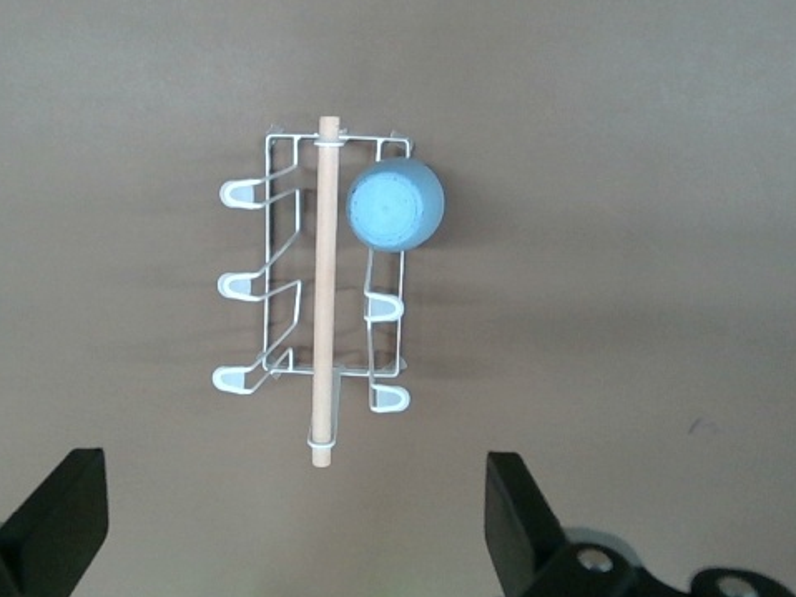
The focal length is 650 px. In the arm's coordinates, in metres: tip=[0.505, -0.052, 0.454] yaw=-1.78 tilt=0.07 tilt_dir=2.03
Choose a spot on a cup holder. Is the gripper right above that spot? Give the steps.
Cup holder: pixel (326, 290)
Going straight down, the gripper lands at: (350, 249)
Error right in the picture ≈ -0.011 m
Error up in the picture ≈ -0.004 m
Picture right, in the arm's axes = (cos(yaw), sin(yaw)) = (cos(-1.78), sin(-1.78)) = (-0.208, -0.978)
Picture up, in the arm's axes = (-sin(yaw), cos(yaw)) = (0.978, -0.208)
Move = error right * picture right + error up * picture up = -0.011 * (-0.208, -0.978) + (-0.004) * (0.978, -0.208) = (-0.002, 0.012) m
New position = tip + move = (0.505, -0.052) + (-0.002, 0.012) = (0.503, -0.040) m
Distance to move = sqrt((-0.002)^2 + 0.012^2) = 0.012 m
Lined up (within 0.02 m)? 0.012 < 0.02, so yes
